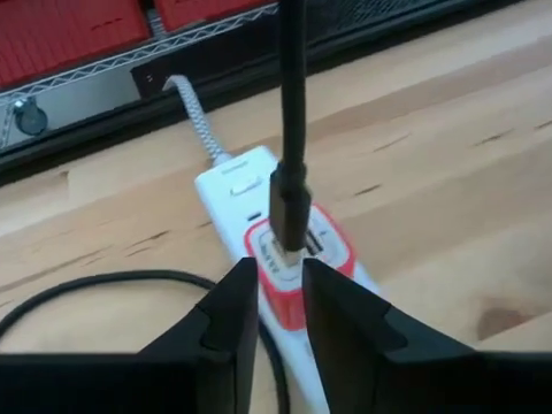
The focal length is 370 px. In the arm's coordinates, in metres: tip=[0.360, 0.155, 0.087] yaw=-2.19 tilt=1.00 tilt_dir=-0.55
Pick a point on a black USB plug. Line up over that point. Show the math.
Black USB plug: at (289, 207)
Spot straight below the gripper: (281, 294)
Error right in the image ~ 0.004 m
Error up in the image ~ 0.017 m
Image right, in the arm's axes = (cos(yaw), sin(yaw)) = (cos(-2.19), sin(-2.19)) = (-0.580, -0.814)
Image up, in the arm's axes = (-sin(yaw), cos(yaw)) = (0.814, -0.580)
Move = error right * image right + error up * image up = 0.004 * (-0.580, -0.814) + 0.017 * (0.814, -0.580) = (0.012, -0.013) m
Goal = tip + move = (0.360, 0.155) + (0.012, -0.013) = (0.372, 0.142) m
Length of the move = sqrt(0.012**2 + (-0.013)**2) = 0.018 m
Lined up already (within 0.02 m)? 0.018 < 0.02, so yes
